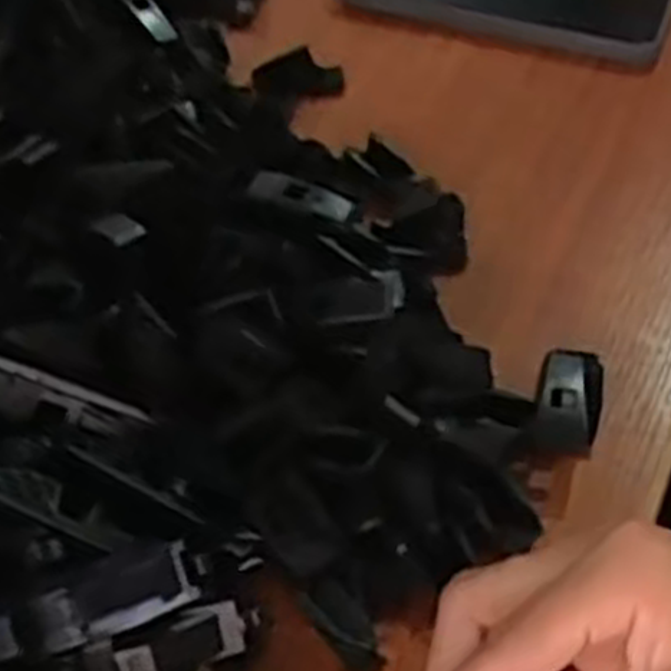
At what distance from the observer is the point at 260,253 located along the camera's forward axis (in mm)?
390

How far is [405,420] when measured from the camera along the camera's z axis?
0.342 m

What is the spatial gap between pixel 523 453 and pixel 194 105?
189mm

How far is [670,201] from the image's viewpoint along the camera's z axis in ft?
1.540

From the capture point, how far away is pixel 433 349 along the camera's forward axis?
0.366 metres

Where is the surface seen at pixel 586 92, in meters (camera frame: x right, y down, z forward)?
(0.117, -0.113, 0.520)

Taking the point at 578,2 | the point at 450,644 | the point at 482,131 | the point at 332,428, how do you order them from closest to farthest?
the point at 450,644 → the point at 332,428 → the point at 482,131 → the point at 578,2

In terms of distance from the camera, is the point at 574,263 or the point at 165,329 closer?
the point at 165,329

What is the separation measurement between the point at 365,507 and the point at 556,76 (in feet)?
0.903

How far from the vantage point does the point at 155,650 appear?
0.308 metres

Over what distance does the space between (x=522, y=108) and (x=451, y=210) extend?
0.297 feet

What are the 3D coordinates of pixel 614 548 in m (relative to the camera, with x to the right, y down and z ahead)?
(0.069, 0.053, 0.278)

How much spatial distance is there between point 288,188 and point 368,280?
0.053 m

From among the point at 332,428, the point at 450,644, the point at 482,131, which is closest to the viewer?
the point at 450,644

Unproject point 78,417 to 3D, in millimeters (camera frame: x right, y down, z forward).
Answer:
(-76, 24, 352)

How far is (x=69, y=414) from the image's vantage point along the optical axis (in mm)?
352

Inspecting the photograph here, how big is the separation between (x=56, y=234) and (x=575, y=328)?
0.188 meters

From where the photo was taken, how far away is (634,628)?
0.900 ft

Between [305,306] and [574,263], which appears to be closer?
[305,306]

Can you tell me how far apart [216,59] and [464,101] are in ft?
0.395

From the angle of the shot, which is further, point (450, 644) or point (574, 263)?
point (574, 263)

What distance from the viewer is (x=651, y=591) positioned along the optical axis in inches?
10.68

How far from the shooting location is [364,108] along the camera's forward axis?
0.519 m
